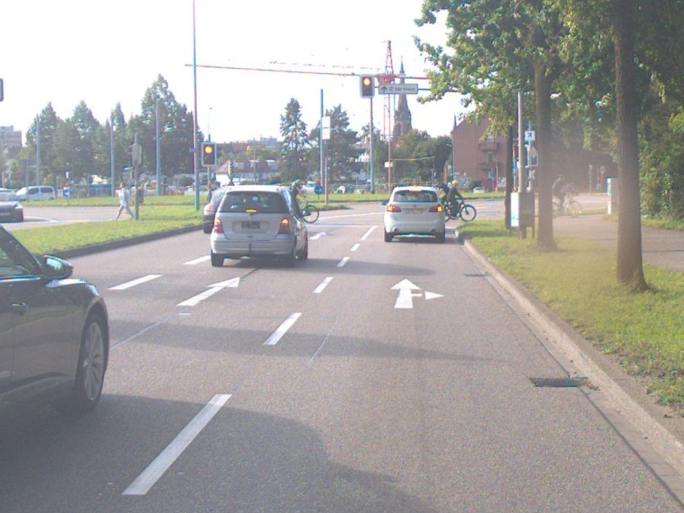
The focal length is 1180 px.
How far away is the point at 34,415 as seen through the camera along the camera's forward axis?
783 cm

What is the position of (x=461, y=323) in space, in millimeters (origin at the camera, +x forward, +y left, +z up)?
(14098, -1430, -769)

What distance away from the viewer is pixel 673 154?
35.5 meters

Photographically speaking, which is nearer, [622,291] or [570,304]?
[570,304]

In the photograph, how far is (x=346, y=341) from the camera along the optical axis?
12586mm

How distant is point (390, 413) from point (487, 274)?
14466mm

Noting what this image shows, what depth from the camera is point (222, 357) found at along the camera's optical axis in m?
11.2

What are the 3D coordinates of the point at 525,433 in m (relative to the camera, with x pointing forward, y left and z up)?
(7.67, -1.20, -1.10)

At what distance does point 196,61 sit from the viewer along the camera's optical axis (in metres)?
55.3

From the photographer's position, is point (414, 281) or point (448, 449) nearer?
point (448, 449)

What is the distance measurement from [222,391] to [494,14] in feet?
53.1

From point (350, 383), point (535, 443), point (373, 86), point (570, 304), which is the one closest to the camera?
point (535, 443)

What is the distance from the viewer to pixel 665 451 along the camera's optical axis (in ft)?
23.3

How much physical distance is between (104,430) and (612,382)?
3880 mm

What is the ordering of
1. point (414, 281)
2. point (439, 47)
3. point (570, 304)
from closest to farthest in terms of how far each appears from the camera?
point (570, 304) < point (414, 281) < point (439, 47)

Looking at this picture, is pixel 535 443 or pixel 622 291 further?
pixel 622 291

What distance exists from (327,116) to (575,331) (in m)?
55.1

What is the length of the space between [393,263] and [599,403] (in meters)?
16.5

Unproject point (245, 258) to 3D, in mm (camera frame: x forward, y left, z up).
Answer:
(23182, 1852, -29)

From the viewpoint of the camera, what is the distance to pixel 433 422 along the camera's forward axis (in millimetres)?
8072

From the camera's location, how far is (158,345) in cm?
1216

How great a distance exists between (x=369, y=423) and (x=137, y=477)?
2.02 meters

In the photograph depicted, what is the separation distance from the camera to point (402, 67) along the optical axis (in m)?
51.3
